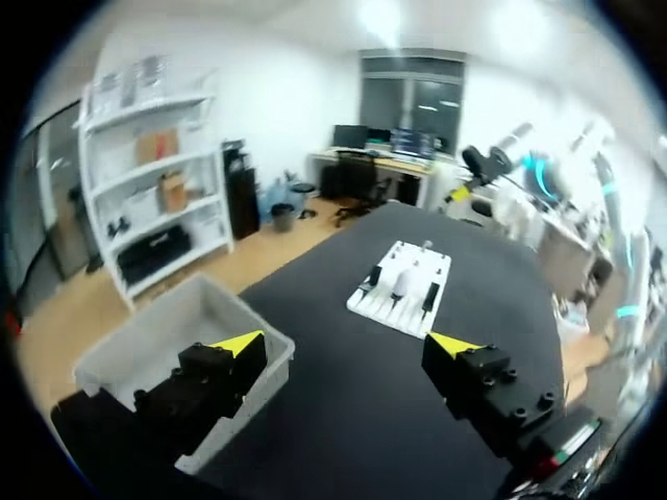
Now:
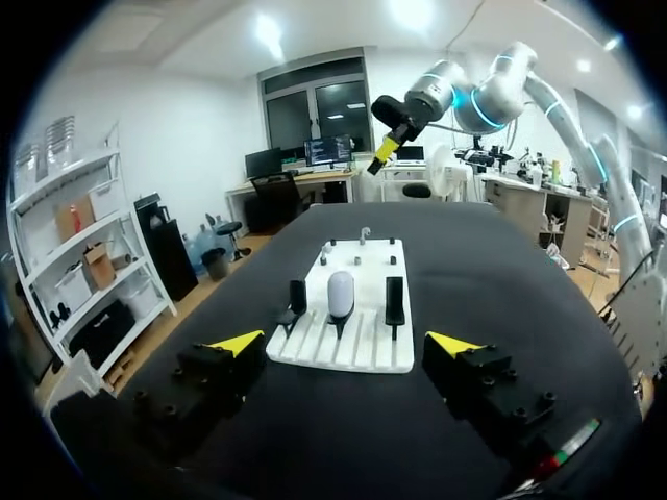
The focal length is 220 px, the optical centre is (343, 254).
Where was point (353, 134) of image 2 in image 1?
[440, 133]
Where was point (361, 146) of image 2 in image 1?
[445, 146]
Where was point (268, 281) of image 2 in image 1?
[351, 257]
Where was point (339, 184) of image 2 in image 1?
[415, 179]
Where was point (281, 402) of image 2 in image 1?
[350, 333]
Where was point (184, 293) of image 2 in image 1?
[245, 235]
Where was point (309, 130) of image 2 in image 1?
[399, 117]
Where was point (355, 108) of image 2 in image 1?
[448, 106]
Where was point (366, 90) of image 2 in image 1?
[461, 93]
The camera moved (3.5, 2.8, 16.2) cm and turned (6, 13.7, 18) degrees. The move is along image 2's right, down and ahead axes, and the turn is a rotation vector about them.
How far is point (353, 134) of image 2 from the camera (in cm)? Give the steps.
Match in image 1: (440, 133)
Lens distortion: too large to triangulate
Depth: about 273.5 cm
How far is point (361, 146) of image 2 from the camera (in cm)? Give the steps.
Match in image 1: (445, 146)
Lens distortion: too large to triangulate
Depth: about 278.6 cm
